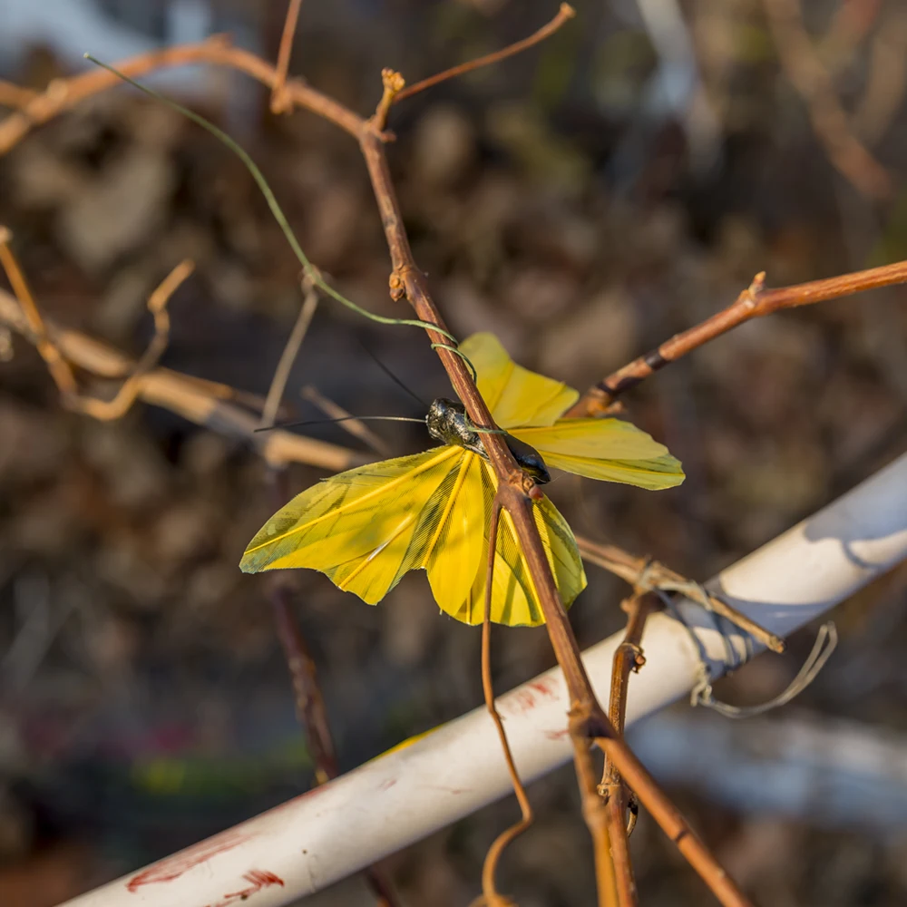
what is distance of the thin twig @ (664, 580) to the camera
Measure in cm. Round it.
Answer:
23
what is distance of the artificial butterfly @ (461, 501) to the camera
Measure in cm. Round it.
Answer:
19
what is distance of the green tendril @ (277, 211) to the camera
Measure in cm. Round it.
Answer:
23
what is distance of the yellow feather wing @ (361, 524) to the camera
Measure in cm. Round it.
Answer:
19
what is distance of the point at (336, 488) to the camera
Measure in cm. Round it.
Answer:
19
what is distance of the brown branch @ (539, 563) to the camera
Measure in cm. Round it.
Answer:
17
